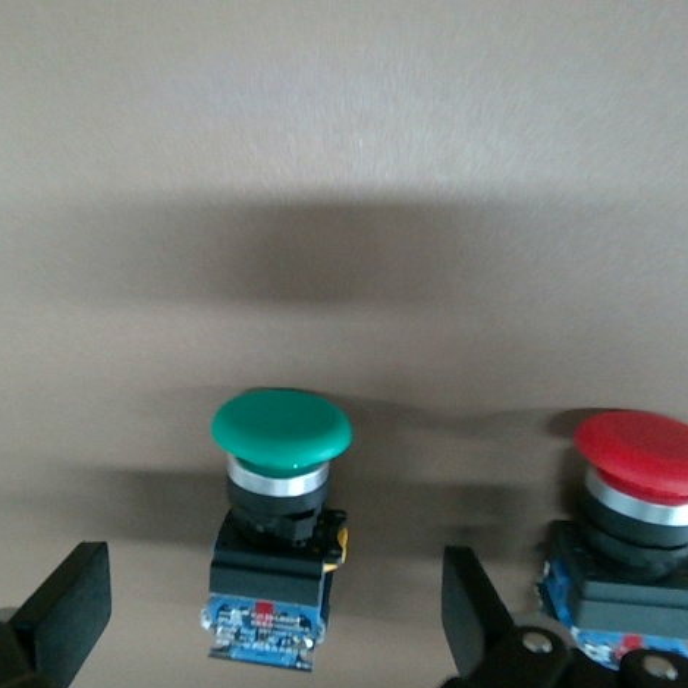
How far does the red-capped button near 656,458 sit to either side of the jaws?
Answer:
97 mm right
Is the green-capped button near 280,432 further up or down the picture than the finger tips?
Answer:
up
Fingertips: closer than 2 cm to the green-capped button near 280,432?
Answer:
no
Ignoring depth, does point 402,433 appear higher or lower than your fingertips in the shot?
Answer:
higher
